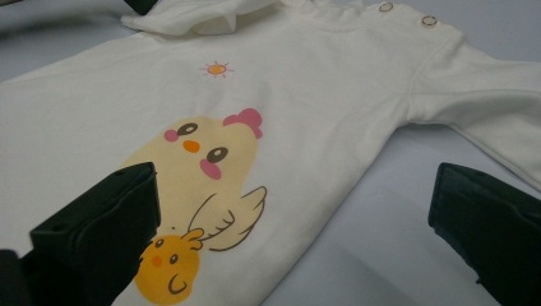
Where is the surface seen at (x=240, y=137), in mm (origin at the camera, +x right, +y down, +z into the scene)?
(-18, -9, 168)

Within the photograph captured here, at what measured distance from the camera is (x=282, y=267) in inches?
4.52

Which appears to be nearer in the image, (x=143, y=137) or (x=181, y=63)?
(x=143, y=137)

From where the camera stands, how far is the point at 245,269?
115mm

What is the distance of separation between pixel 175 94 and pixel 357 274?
167 millimetres

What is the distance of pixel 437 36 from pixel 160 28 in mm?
252

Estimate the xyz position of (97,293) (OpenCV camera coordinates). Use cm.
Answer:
(-3.8, 3.1, 6.1)

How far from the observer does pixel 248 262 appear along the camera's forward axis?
0.385ft

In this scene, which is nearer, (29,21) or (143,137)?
(143,137)

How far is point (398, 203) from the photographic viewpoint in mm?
133

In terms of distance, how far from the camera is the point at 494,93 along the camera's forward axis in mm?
147

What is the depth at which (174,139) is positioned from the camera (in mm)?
170

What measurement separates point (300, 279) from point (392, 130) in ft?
0.31

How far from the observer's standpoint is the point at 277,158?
0.509 feet

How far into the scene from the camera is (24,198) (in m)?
0.15

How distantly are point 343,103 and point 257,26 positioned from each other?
13.6 centimetres

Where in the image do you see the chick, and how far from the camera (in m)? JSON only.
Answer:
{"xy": [198, 191], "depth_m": 0.143}

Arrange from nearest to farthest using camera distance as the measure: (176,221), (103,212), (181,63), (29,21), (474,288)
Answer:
(103,212) → (474,288) → (176,221) → (181,63) → (29,21)
